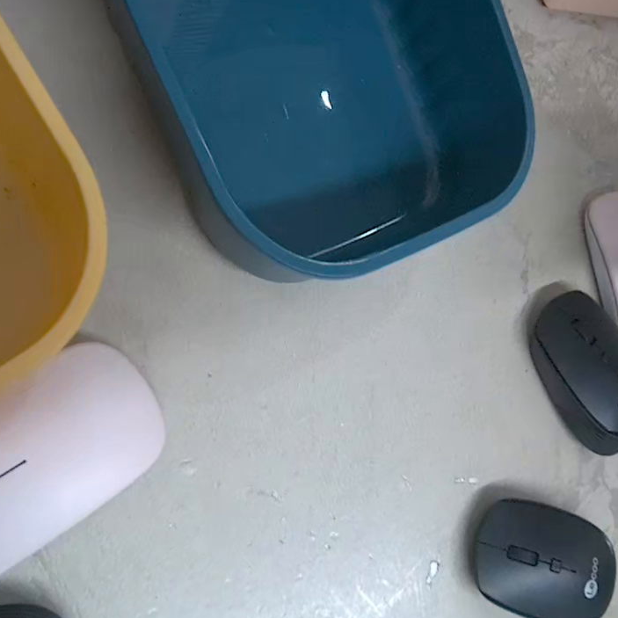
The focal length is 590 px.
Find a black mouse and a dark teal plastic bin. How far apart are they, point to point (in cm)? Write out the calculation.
Black mouse: pixel (541, 552), depth ≈ 31.9 cm
Dark teal plastic bin: pixel (306, 10), depth ≈ 29.4 cm
Difference in the image plane ≈ 28.7 cm
Depth difference = 31.9 - 29.4 = 2.5 cm
Distance = √(difference in the image plane² + depth difference²) = √(28.7² + 2.5²) = 28.8 cm
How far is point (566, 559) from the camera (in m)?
0.32
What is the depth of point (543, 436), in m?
0.35
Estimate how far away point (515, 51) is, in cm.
26.9
